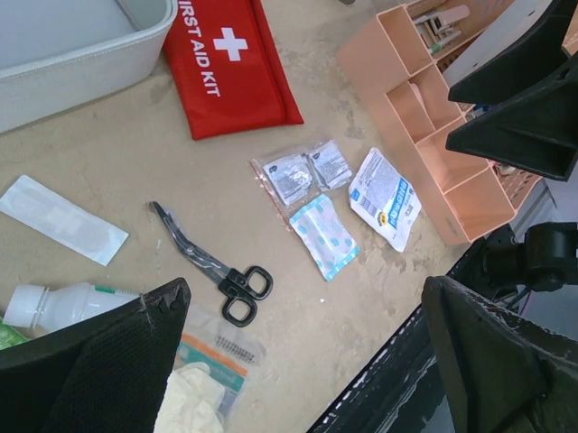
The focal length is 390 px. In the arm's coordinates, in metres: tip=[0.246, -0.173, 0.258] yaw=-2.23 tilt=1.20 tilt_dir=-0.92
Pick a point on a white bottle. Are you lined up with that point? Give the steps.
White bottle: at (47, 308)
Going straight down, the gripper lands at: (167, 313)
Offset right in the image ≈ -0.087 m
Offset up in the image ≈ -0.002 m
Image right, in the arm's axes = (cos(yaw), sin(yaw)) = (cos(-2.23), sin(-2.23)) = (-0.612, -0.790)
Image up, in the arm's axes = (-sin(yaw), cos(yaw)) = (0.790, -0.612)
Move = offset right × image right + offset up × image up = -0.087 × (-0.612, -0.790) + (-0.002) × (0.790, -0.612) = (0.052, 0.070) m
Goal = tip + move = (0.246, -0.173) + (0.052, 0.070) = (0.298, -0.103) m
Length of the move = √(0.052² + 0.070²) = 0.087 m
Lined up (within 0.02 m)? 0.087 ≥ 0.02, so no
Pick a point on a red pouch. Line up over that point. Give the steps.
Red pouch: at (219, 50)
Going straight down, the gripper lands at: (167, 313)
Offset right in the image ≈ 0.013 m
Offset up in the image ≈ 0.268 m
Image right, in the arm's axes = (cos(yaw), sin(yaw)) = (cos(-2.23), sin(-2.23)) = (-0.612, -0.790)
Image up, in the arm's axes = (-sin(yaw), cos(yaw)) = (0.790, -0.612)
Move = offset right × image right + offset up × image up = 0.013 × (-0.612, -0.790) + 0.268 × (0.790, -0.612) = (0.204, -0.174) m
Goal = tip + move = (0.246, -0.173) + (0.204, -0.174) = (0.450, -0.347) m
Length of the move = √(0.204² + (-0.174)²) = 0.268 m
Lined up already (within 0.02 m)? 0.268 ≥ 0.02, so no
